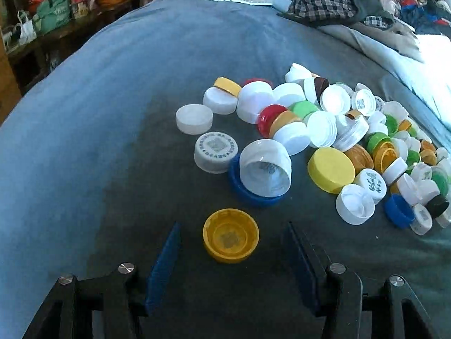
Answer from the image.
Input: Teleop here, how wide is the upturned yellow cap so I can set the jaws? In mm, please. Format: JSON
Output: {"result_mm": 31}
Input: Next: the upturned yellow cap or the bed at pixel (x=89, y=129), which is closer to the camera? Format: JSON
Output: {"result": "upturned yellow cap"}
